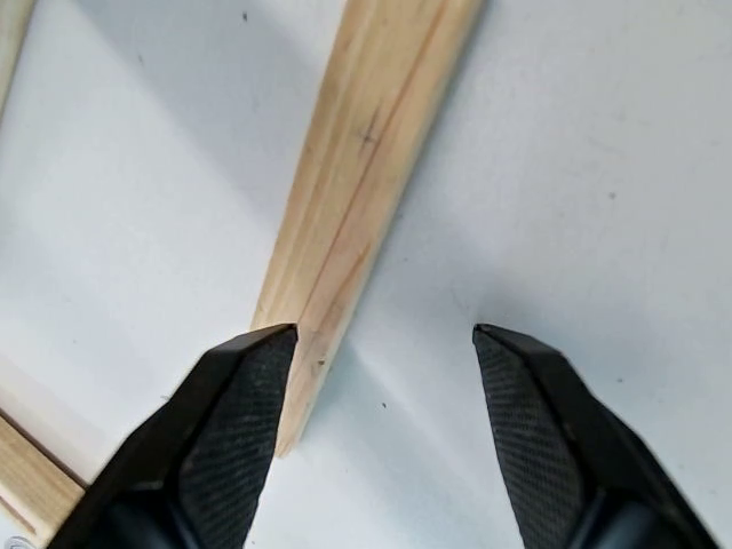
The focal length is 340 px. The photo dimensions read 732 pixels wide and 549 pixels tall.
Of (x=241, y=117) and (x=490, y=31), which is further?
(x=241, y=117)

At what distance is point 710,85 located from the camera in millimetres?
70

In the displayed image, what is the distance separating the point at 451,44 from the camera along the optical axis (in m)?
0.077

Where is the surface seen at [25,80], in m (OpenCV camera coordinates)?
(-0.125, -0.079, 0.119)

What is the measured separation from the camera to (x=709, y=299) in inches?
3.20

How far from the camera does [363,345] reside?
0.109 metres

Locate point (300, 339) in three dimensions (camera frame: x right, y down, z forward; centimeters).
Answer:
(-2.5, 1.2, 11.3)

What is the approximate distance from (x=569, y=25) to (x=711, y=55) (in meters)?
0.030

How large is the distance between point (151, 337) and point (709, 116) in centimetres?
18.0

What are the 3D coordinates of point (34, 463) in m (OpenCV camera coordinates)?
(-0.190, 0.089, 0.188)

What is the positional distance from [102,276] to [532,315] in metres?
0.155

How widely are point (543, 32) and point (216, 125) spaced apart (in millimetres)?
89

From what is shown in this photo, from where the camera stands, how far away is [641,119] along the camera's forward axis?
0.075m

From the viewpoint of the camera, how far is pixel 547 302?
91mm

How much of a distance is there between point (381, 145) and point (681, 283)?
79 millimetres

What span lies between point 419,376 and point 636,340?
0.058 metres

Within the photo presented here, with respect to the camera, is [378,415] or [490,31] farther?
[378,415]

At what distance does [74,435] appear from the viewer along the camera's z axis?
0.175 meters

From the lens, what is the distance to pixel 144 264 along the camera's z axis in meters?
0.127

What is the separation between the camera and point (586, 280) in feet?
0.286

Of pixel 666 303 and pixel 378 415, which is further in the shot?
pixel 378 415
